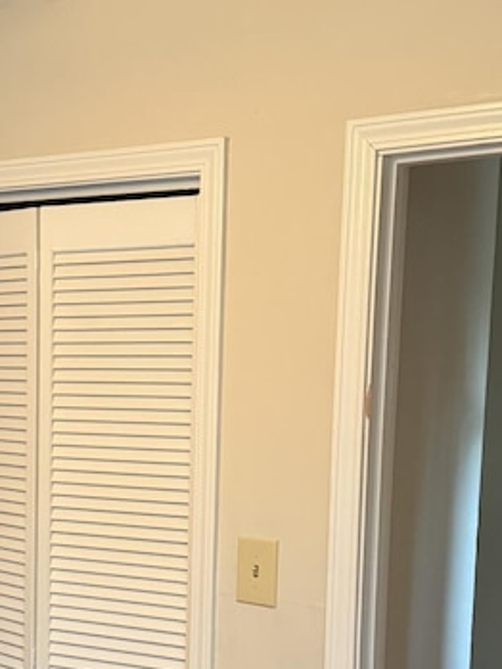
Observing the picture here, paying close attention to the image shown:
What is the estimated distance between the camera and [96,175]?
2.37 metres

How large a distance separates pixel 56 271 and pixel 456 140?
0.88 metres

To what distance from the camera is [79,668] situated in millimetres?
2378

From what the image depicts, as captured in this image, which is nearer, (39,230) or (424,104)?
(424,104)

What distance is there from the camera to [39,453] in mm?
2434

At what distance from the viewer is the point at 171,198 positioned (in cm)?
230

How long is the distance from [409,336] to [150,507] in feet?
2.18

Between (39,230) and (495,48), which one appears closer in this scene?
(495,48)

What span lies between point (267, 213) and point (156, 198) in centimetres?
29

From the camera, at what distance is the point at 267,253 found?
2.16m

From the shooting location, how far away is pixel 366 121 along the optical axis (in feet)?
6.72

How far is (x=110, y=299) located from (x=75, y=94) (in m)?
0.42

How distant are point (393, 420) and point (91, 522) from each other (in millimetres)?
658

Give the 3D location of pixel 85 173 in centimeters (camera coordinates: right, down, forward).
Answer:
(-34, -32, 239)

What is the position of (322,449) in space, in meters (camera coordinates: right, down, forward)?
(0.13, 0.21, 2.08)

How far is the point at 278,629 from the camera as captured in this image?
2.12m

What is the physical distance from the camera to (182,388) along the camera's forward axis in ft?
7.45

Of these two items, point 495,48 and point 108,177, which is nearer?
point 495,48

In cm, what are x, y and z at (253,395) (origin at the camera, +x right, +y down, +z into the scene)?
(0, 11, 216)

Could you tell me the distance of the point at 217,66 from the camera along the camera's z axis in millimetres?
2238

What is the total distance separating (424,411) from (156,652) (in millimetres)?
799
